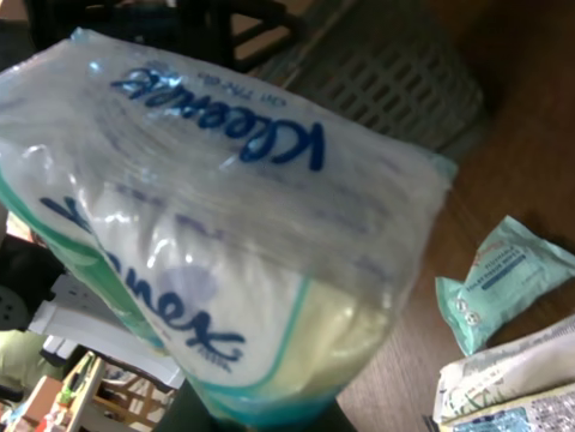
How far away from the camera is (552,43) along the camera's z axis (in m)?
0.60

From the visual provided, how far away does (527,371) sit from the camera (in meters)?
0.32

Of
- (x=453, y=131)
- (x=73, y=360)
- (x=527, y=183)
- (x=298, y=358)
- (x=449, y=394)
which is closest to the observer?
(x=298, y=358)

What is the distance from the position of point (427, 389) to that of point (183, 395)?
0.42 metres

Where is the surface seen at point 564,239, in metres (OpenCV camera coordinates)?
(0.275, 0.023, 0.410)

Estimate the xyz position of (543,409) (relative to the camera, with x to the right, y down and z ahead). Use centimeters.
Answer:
(18.4, 14.0, 29.6)

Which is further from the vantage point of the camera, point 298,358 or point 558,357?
point 558,357

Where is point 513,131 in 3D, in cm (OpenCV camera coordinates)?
(30.5, -11.5, 55.3)

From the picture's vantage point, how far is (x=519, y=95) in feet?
1.93

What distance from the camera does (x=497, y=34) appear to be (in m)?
0.73

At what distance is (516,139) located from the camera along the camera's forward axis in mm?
540

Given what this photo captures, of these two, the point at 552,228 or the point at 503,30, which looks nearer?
the point at 552,228

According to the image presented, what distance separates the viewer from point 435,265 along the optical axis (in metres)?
0.52

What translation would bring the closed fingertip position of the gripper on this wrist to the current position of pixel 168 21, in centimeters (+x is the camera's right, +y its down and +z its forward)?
(-9.2, -19.8, 22.2)

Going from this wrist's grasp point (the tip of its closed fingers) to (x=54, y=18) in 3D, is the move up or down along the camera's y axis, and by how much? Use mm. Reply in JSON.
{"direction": "up", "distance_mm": 201}

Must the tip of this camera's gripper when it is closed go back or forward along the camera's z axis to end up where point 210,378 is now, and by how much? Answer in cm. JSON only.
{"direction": "back", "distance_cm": 3.7}

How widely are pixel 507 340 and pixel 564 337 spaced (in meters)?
0.09

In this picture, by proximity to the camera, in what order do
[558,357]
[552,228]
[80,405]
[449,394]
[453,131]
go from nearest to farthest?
[558,357] < [449,394] < [552,228] < [453,131] < [80,405]

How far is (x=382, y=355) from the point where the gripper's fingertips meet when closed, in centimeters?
44.0

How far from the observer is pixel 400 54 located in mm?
502

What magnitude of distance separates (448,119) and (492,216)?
15.8cm

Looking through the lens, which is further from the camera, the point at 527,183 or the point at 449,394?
the point at 527,183

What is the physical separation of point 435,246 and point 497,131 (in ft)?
0.64

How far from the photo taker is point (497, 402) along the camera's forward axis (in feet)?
1.09

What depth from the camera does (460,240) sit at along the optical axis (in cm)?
50.9

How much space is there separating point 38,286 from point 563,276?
53.2 cm

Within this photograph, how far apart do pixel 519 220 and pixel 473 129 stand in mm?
182
